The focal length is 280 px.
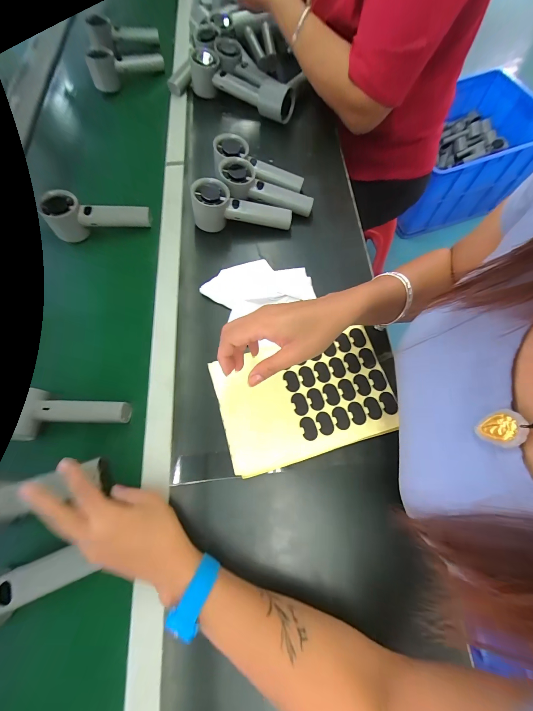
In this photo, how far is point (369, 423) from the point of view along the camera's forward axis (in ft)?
1.151

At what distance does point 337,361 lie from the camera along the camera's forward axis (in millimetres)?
382

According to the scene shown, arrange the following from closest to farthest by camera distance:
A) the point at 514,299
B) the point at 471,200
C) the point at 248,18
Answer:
the point at 514,299 → the point at 248,18 → the point at 471,200

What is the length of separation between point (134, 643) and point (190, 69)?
912mm

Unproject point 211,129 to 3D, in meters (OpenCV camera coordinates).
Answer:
(-0.115, -0.471, 0.577)

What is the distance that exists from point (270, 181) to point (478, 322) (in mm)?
412

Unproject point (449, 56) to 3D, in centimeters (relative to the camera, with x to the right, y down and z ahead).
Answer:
(32.4, -52.9, 49.1)

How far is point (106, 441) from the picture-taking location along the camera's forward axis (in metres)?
0.369

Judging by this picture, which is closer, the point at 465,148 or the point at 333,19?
the point at 333,19

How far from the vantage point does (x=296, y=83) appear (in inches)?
21.11

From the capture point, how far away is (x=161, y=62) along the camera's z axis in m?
0.591

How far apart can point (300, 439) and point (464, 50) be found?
77.5 centimetres

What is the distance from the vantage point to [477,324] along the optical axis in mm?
188

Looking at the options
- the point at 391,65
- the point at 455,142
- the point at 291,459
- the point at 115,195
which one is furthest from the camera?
the point at 455,142

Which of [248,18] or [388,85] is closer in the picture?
[388,85]

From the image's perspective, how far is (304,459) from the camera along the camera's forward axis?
337 mm

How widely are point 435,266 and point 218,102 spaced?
568 mm

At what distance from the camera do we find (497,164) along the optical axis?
1.144m

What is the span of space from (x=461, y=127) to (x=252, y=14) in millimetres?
1456

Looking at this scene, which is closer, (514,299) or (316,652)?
(514,299)

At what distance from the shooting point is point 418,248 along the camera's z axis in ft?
4.631

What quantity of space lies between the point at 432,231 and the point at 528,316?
1.469 m

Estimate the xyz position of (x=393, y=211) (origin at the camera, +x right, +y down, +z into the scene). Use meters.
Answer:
(0.355, -0.401, 0.771)
